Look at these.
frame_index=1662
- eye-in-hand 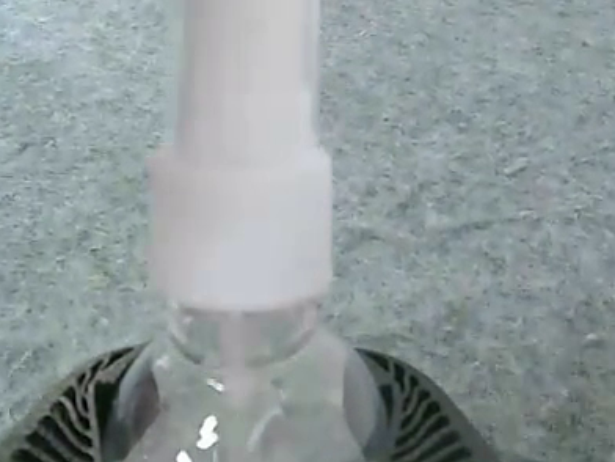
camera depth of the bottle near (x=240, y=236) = 110 millimeters
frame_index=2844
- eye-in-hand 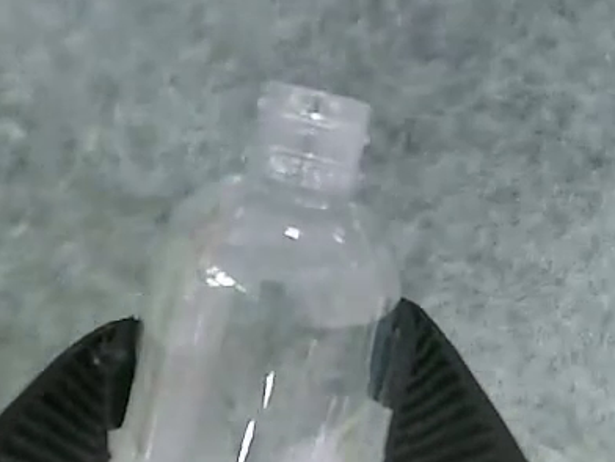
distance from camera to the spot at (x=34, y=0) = 140 millimeters
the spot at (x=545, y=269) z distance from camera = 178 millimeters
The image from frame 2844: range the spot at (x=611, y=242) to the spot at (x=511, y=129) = 41 millimeters
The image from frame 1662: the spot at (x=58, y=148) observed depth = 319 millimeters
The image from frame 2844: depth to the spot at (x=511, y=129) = 166 millimeters
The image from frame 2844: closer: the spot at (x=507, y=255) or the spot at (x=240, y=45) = The spot at (x=240, y=45)
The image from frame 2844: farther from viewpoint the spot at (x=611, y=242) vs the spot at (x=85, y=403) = The spot at (x=611, y=242)
